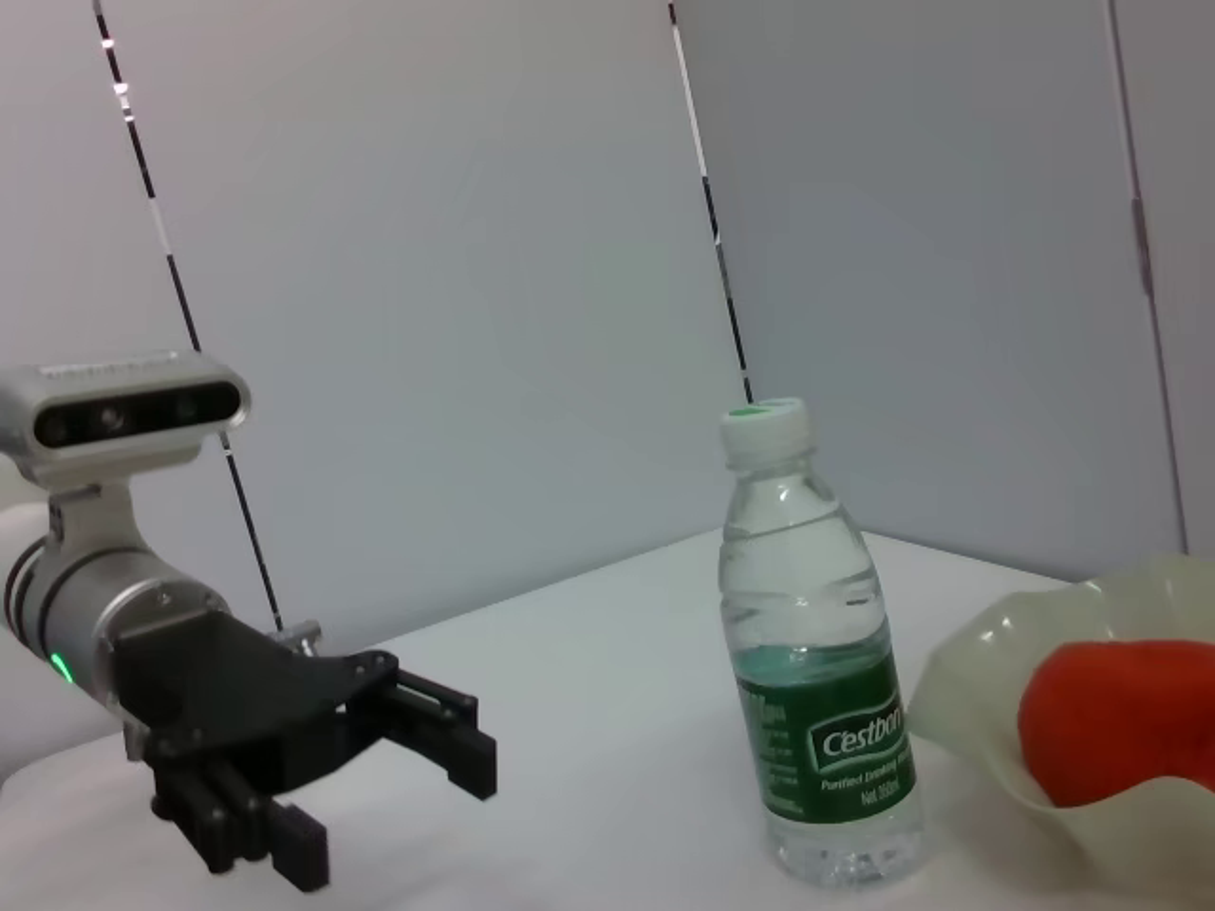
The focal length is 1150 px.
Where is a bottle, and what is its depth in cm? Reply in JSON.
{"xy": [803, 608], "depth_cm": 40.2}
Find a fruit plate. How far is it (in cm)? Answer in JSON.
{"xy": [1145, 836], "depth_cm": 35.2}
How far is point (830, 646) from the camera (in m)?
0.40
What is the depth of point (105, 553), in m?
0.43
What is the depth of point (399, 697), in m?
0.40
